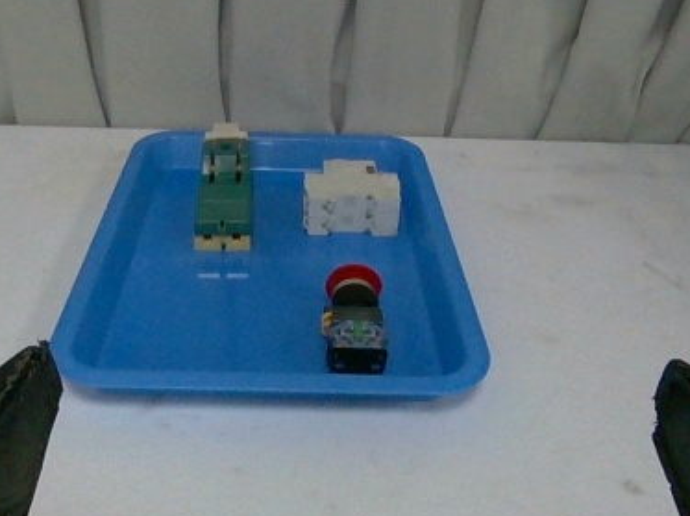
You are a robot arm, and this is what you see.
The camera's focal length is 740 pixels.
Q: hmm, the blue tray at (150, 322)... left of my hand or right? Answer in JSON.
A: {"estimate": "left"}
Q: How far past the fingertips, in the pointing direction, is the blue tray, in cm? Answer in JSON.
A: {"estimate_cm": 31.9}
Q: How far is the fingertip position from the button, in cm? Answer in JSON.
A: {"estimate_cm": 36.6}
